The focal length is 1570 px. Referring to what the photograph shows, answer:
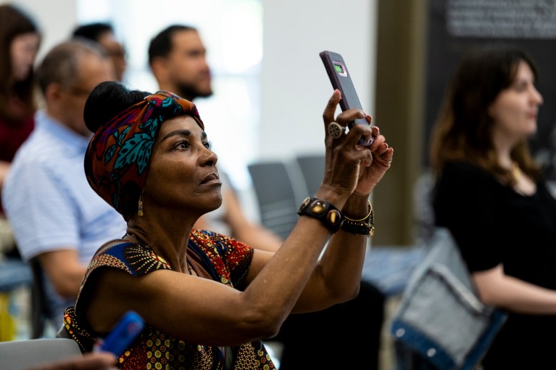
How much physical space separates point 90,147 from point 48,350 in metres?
0.50

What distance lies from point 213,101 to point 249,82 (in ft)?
1.02

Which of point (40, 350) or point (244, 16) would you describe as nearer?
point (40, 350)

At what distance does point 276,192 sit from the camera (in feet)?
26.9

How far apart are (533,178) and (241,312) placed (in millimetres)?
3562

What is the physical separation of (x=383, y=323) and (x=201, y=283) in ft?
12.3

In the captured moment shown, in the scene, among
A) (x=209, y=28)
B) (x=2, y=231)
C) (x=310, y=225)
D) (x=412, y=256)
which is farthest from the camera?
(x=209, y=28)

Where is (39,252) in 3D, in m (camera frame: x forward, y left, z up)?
(4.98, 0.76, -0.22)

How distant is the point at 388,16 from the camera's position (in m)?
11.5

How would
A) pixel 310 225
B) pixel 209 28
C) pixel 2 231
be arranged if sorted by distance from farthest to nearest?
1. pixel 209 28
2. pixel 2 231
3. pixel 310 225

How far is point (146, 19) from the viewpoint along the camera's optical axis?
11.7 meters

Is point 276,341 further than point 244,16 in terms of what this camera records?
No

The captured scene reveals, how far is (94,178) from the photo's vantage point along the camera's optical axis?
320 centimetres

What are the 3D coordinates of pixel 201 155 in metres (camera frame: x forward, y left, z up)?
(3.13, 0.15, 0.06)

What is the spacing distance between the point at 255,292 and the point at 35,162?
101 inches

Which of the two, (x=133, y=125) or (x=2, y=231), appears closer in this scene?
(x=133, y=125)

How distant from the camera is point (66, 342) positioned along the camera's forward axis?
2.89 m

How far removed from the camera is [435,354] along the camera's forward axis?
207 inches

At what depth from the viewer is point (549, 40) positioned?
34.4ft

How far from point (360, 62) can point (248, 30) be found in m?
1.13

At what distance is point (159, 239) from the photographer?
3.19 m

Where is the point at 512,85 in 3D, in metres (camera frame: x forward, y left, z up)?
(5.86, -0.88, 0.37)

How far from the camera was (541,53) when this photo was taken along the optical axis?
10494 millimetres
